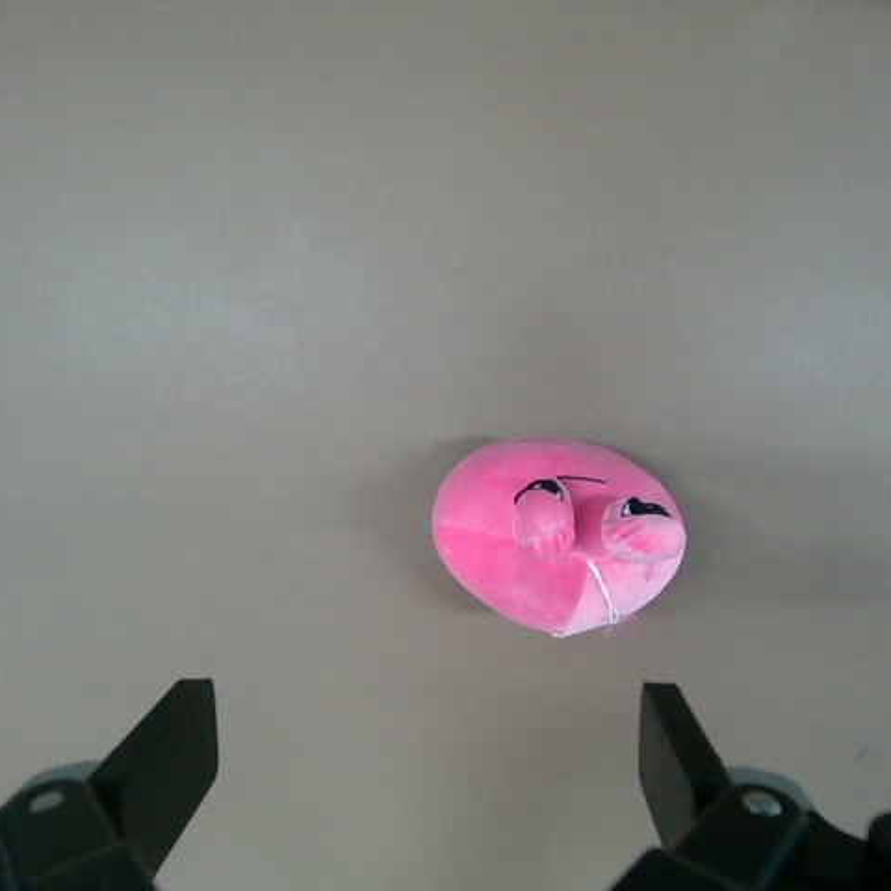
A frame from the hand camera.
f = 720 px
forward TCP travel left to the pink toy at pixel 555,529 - 28.7 cm
